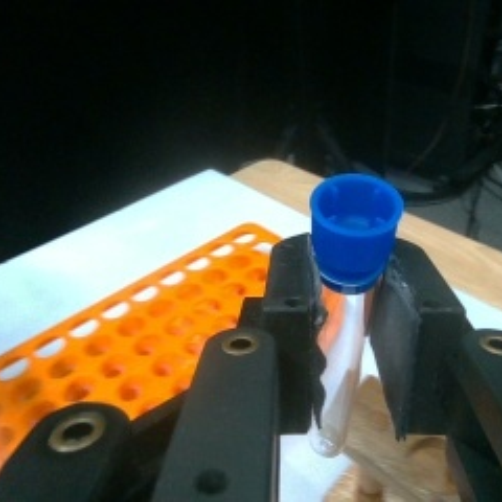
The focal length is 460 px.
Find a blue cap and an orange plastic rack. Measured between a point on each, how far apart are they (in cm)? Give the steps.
Blue cap: pixel (356, 201), depth ≈ 8.5 cm
Orange plastic rack: pixel (116, 356), depth ≈ 27.4 cm
Gap across the image ≈ 14.1 cm
Depth gap = 27.4 − 8.5 = 18.9 cm
Total distance = √(gap across the image² + depth gap²) = √(14.1² + 18.9²) = 23.6 cm
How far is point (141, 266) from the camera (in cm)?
42.2
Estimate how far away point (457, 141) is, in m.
1.497
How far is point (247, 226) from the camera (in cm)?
37.7
